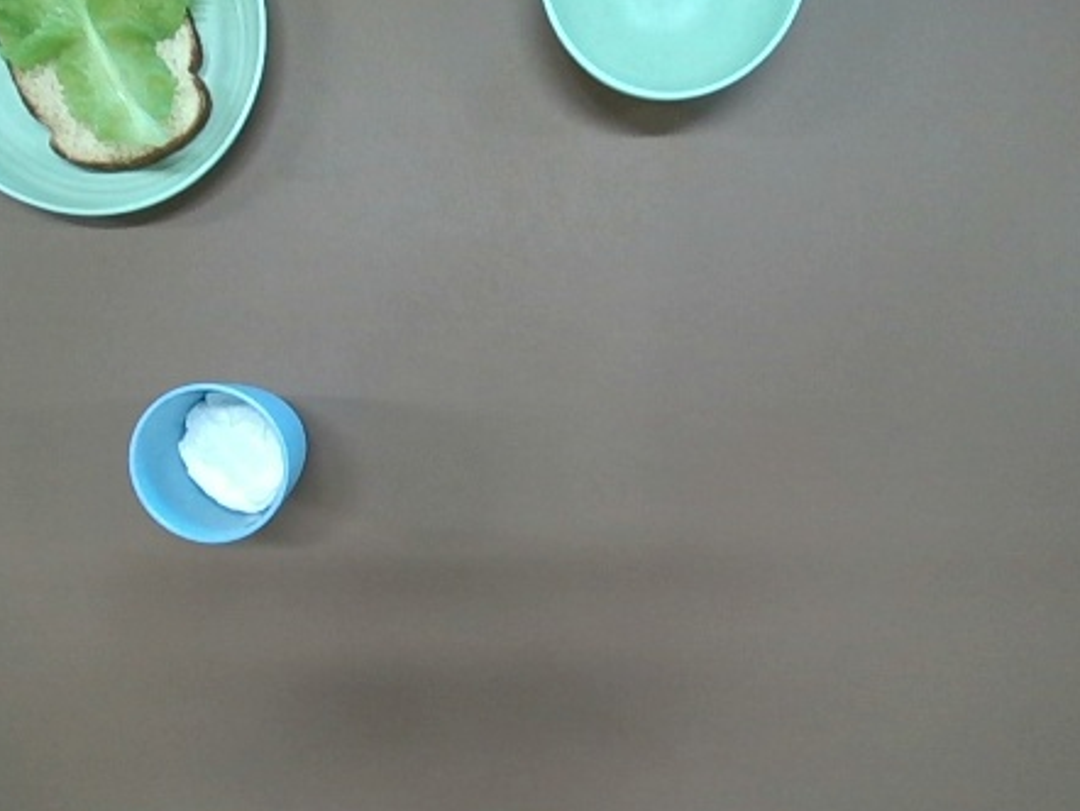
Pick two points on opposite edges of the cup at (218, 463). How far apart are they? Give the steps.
Physical span ≈ 9.1 cm
Endpoints: (218, 384), (218, 543)
Span in the image = 543 - 384 = 159 px
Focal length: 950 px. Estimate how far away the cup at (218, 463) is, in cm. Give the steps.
Depth = focal length * physical span / span in the image = 950 * 9.1 / 159 = 54.4 cm
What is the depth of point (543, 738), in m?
0.596
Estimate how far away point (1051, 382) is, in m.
0.557
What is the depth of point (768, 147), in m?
0.535
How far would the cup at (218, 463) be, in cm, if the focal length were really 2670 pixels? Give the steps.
Depth = focal length * physical span / span in the image = 2670 * 9.1 / 159 = 152.8 cm
